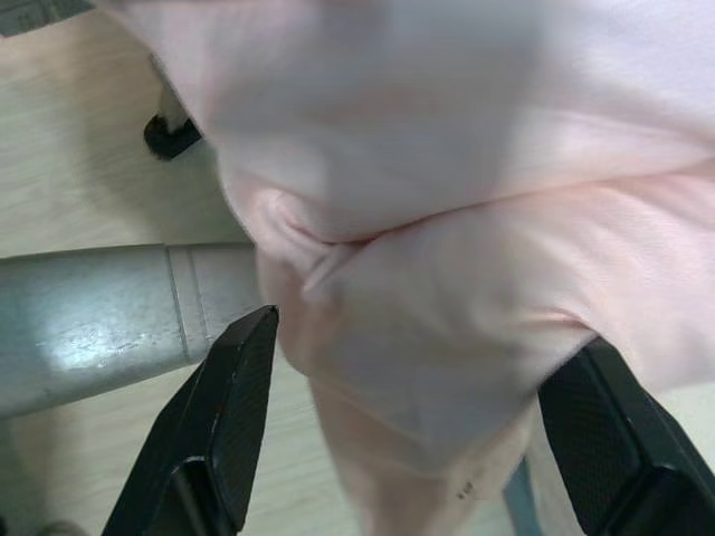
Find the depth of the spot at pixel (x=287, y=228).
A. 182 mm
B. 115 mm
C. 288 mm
B. 115 mm
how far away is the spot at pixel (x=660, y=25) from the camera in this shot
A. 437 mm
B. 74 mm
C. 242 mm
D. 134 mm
B. 74 mm
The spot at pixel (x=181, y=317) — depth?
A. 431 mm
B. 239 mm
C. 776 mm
B. 239 mm
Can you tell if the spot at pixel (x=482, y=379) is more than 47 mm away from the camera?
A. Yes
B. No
A. Yes
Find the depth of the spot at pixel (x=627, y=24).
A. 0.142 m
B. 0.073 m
B. 0.073 m
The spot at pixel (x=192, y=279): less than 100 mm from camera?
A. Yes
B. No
B. No
